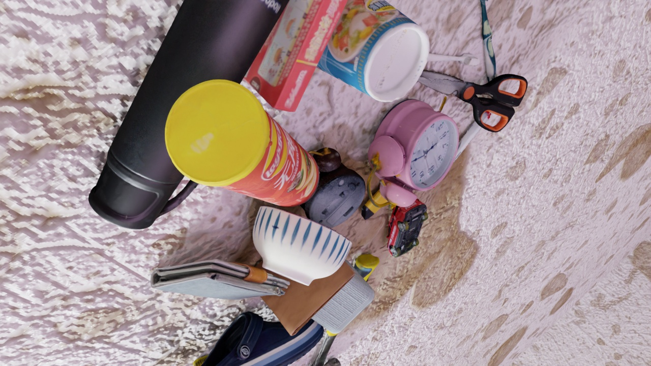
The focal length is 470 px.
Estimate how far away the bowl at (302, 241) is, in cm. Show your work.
Edges: (254, 222), (345, 260)
Physical size parallel to the image plane ≈ 11.5 cm
Size in pixels = √((345 - 254)² + (260 - 222)²) = 99 px
Distance = focal length · physical size / size in pixels = 470 · 11.5 / 99 = 54.6 cm
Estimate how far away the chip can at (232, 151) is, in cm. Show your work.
Edges: (188, 88), (297, 205)
Physical size parallel to the image plane ≈ 14.0 cm
Size in pixels = √((297 - 188)² + (205 - 88)²) = 160 px
Distance = focal length · physical size / size in pixels = 470 · 14.0 / 160 = 41.1 cm
